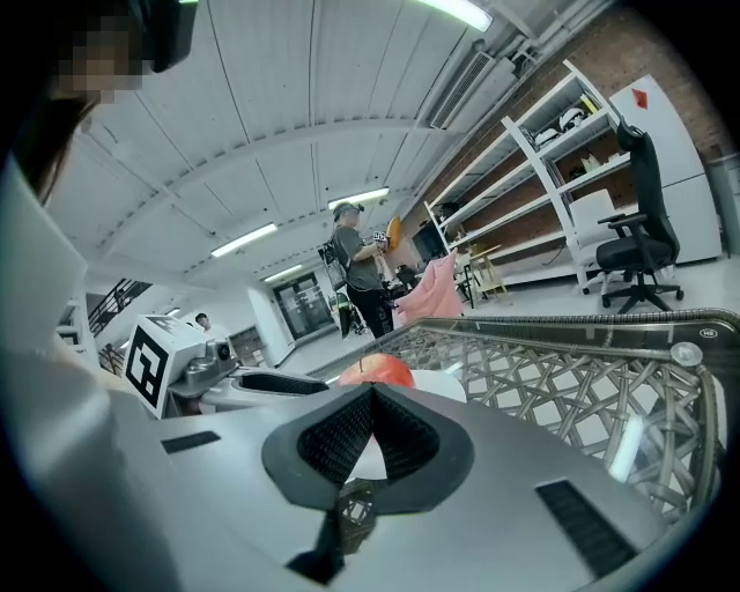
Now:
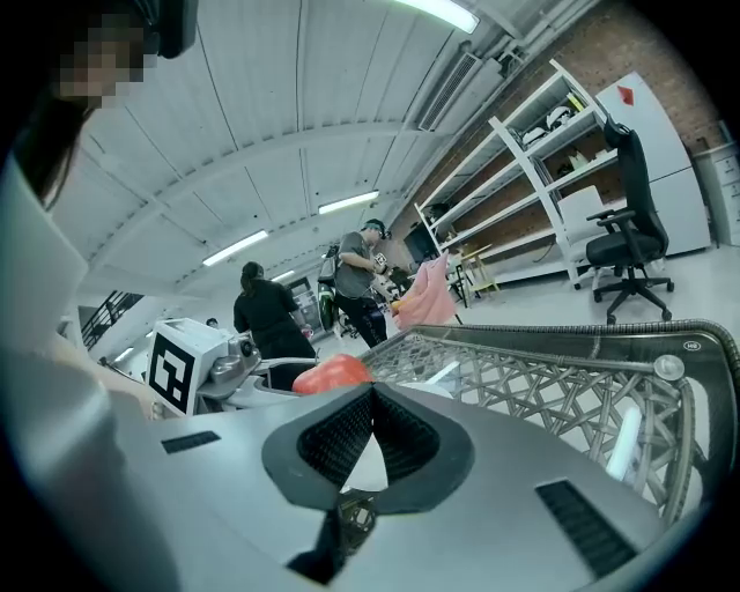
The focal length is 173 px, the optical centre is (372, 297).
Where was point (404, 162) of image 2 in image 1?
[415, 160]
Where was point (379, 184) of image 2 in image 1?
[390, 181]
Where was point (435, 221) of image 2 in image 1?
[444, 220]
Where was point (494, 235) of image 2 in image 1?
[503, 236]
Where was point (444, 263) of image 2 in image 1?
[452, 262]
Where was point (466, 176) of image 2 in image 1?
[477, 175]
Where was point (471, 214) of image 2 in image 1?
[481, 214]
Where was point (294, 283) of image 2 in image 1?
[301, 278]
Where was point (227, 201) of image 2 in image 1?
[237, 194]
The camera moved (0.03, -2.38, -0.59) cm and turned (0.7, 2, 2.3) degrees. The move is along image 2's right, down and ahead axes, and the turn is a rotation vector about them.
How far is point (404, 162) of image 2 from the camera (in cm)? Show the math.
In image 1: (415, 160)
Lens distortion: too large to triangulate
Depth by eye ~ 305.2 cm
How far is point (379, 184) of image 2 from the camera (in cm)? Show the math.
In image 1: (390, 181)
Lens distortion: too large to triangulate
Depth by eye ~ 357.0 cm
